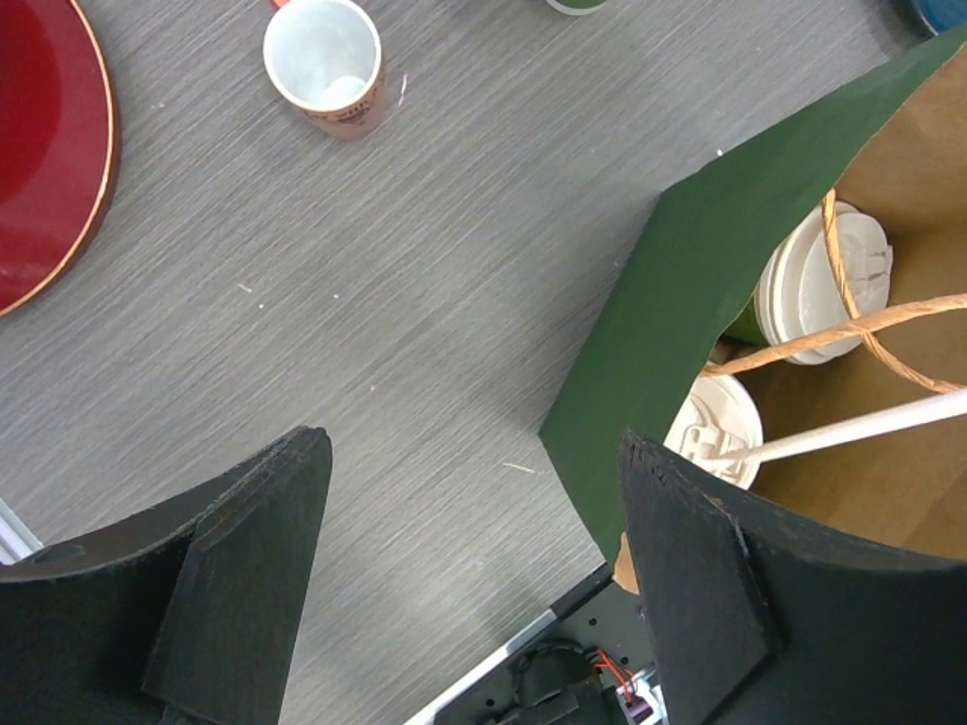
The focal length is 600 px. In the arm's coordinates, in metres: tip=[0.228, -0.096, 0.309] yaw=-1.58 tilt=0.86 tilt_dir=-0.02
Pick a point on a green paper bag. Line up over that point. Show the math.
Green paper bag: at (901, 487)
Going straight down, the gripper lands at: (470, 381)
Gap right in the image ≈ 0.187 m
Gap up in the image ≈ -0.037 m
Image right, in the arm's axes = (cos(yaw), sin(yaw)) = (cos(-1.58), sin(-1.58)) = (-0.009, -1.000)
Image up, in the arm's axes = (-sin(yaw), cos(yaw)) = (1.000, -0.009)
Move = gap right × image right + gap up × image up = 0.187 × (-0.009, -1.000) + (-0.037) × (1.000, -0.009) = (-0.039, -0.187) m
New position = tip + move = (0.228, -0.096) + (-0.039, -0.187) = (0.189, -0.283) m
Length of the move = √((-0.039)² + (-0.187)²) = 0.191 m
Already lined up (within 0.02 m)? 0.191 ≥ 0.02, so no
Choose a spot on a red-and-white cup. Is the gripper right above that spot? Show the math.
Red-and-white cup: at (321, 46)
Going straight down, the gripper lands at: (470, 381)
Gap right in the image ≈ -0.097 m
Gap up in the image ≈ 0.220 m
Image right, in the arm's axes = (cos(yaw), sin(yaw)) = (cos(-1.58), sin(-1.58)) = (-0.009, -1.000)
Image up, in the arm's axes = (-sin(yaw), cos(yaw)) = (1.000, -0.009)
Move = gap right × image right + gap up × image up = -0.097 × (-0.009, -1.000) + 0.220 × (1.000, -0.009) = (0.221, 0.095) m
New position = tip + move = (0.228, -0.096) + (0.221, 0.095) = (0.449, -0.001) m
Length of the move = √(0.221² + 0.095²) = 0.241 m
Lined up (within 0.02 m)? 0.241 ≥ 0.02, so no
